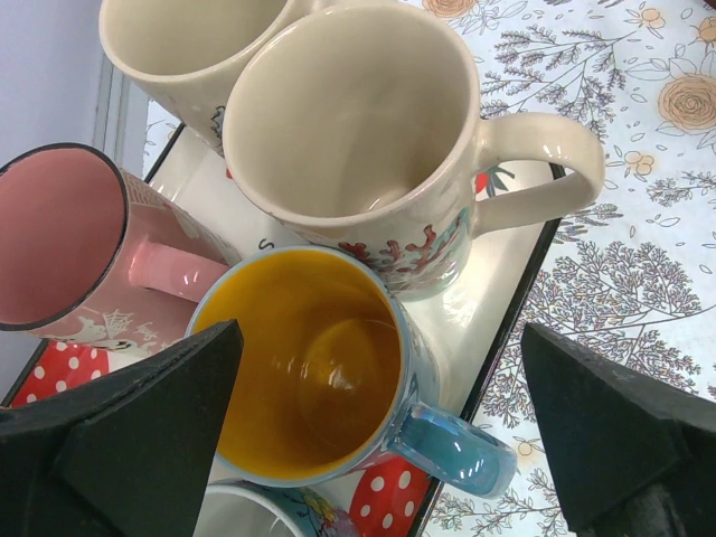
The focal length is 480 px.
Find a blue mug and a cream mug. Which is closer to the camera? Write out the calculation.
Blue mug: pixel (301, 358), depth ≈ 26.5 cm
Cream mug: pixel (356, 123), depth ≈ 23.2 cm
Compare the depths: 23.2 < 26.5
Answer: cream mug
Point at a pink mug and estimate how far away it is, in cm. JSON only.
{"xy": [38, 235], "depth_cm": 23.0}
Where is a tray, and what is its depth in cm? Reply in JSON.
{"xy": [469, 302], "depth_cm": 27.5}
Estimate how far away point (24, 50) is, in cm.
38.0
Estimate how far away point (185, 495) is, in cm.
11.0
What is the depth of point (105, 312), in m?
0.20
